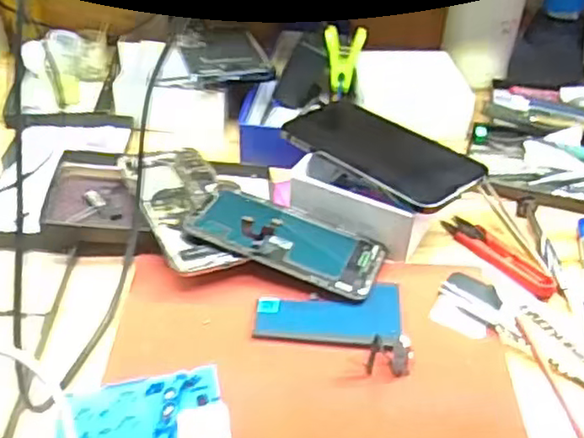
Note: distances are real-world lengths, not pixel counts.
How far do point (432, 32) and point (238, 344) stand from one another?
0.484 m

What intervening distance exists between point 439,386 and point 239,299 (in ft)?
0.459

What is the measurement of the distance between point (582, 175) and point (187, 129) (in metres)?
0.356

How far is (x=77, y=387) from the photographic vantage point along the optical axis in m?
0.381

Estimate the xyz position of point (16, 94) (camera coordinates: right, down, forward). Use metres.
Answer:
(-0.275, -0.124, 0.644)

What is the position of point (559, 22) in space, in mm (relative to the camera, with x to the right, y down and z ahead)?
(263, -194, 650)

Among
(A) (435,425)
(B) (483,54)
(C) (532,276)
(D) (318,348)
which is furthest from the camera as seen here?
(B) (483,54)

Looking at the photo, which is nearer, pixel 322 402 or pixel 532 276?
pixel 322 402

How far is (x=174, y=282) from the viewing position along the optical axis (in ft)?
1.478

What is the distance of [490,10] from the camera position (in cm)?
62.8

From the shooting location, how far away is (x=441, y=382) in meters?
0.393

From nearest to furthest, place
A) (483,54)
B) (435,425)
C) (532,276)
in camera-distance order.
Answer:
(435,425) < (532,276) < (483,54)

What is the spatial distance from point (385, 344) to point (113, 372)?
0.167m

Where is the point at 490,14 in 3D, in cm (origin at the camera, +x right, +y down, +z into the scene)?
(19.0, -19.5, 63.0)

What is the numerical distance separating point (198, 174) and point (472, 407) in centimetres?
26.4

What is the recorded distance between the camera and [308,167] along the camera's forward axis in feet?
1.675

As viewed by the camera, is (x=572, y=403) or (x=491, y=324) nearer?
(x=572, y=403)

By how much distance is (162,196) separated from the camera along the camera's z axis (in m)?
0.495

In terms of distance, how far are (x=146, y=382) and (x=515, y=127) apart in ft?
1.340

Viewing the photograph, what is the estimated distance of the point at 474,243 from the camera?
0.498 metres

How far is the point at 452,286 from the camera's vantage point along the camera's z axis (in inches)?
17.72

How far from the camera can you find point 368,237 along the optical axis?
48.0cm

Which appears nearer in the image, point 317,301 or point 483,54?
point 317,301
